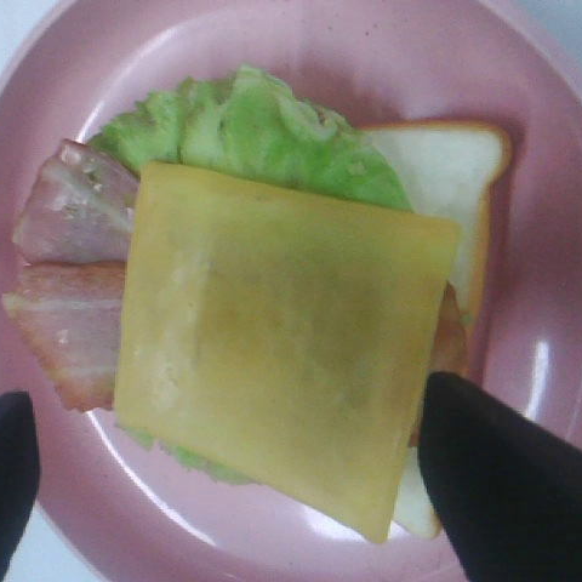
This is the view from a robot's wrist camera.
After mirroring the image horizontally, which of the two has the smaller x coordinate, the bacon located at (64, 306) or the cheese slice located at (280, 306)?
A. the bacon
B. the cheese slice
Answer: B. the cheese slice
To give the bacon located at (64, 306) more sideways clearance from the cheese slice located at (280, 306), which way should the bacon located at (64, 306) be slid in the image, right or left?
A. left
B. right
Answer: A. left
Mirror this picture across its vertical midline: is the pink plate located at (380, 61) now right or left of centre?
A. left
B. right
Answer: A. left
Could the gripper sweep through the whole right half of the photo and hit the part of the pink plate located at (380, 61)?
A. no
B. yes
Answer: B. yes
